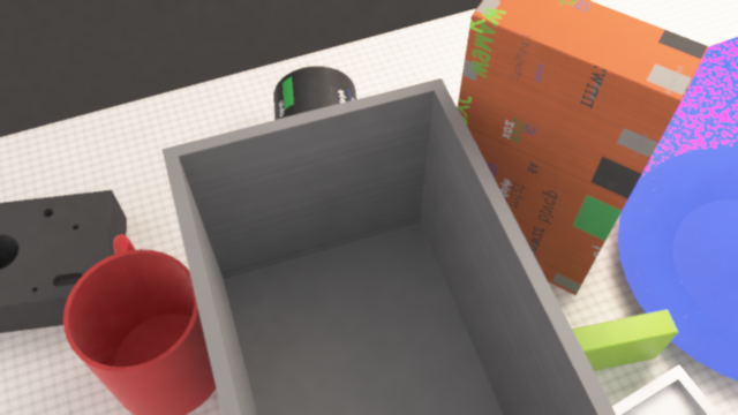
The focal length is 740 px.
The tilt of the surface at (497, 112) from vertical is 0 deg.
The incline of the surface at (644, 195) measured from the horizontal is 11 deg.
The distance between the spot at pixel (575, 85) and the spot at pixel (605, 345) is 0.20 m.
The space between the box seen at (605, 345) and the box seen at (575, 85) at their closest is 0.04 m.
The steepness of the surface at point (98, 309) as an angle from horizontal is 90 deg.
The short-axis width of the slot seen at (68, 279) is 0.01 m.
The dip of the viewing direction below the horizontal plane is 57 deg.
